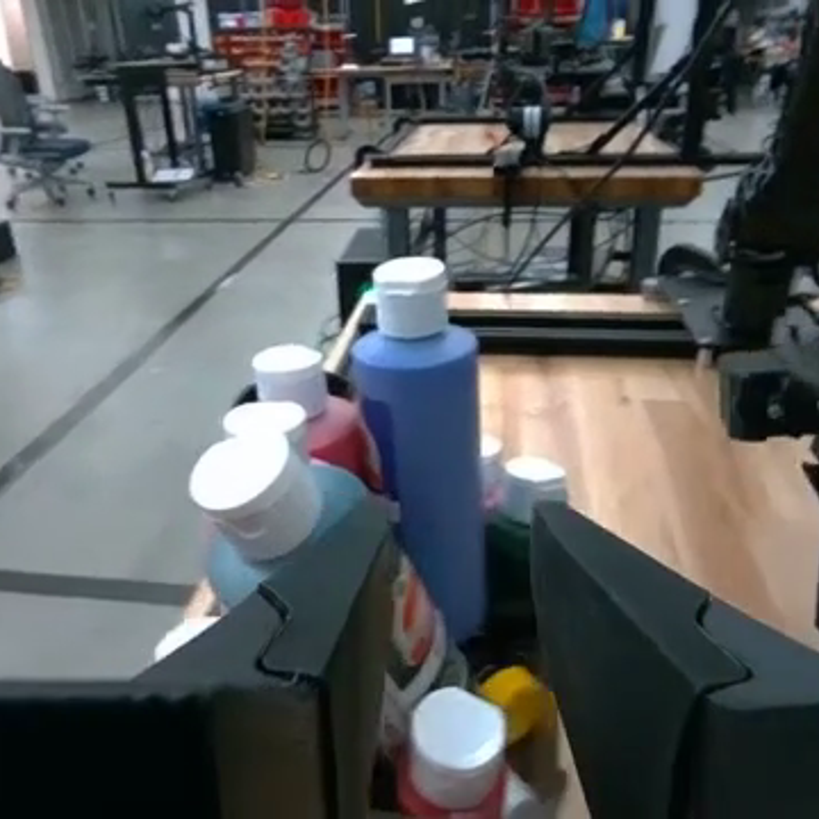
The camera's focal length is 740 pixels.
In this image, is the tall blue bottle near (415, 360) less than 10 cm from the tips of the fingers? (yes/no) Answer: No.
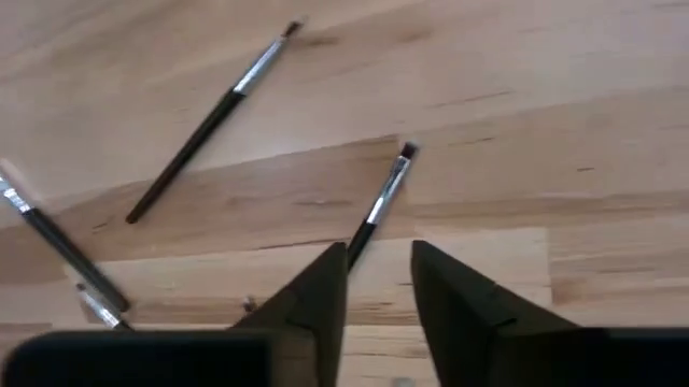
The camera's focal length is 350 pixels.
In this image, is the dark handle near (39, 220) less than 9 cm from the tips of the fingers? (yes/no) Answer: No.
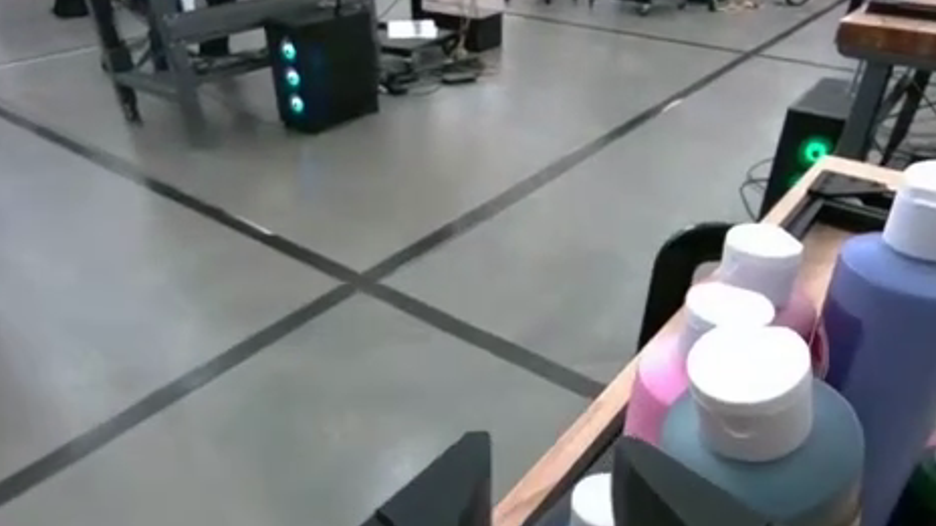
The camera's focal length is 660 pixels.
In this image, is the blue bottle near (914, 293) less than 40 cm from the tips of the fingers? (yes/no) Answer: Yes.
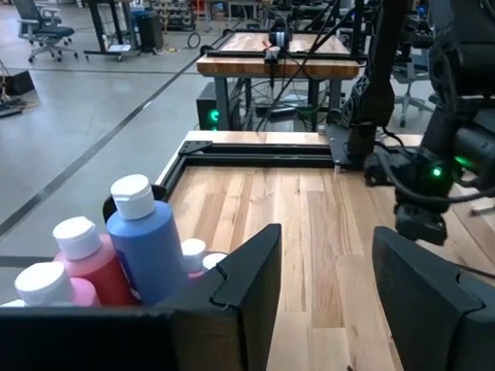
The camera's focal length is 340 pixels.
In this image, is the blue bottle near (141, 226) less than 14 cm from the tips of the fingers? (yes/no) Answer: No.
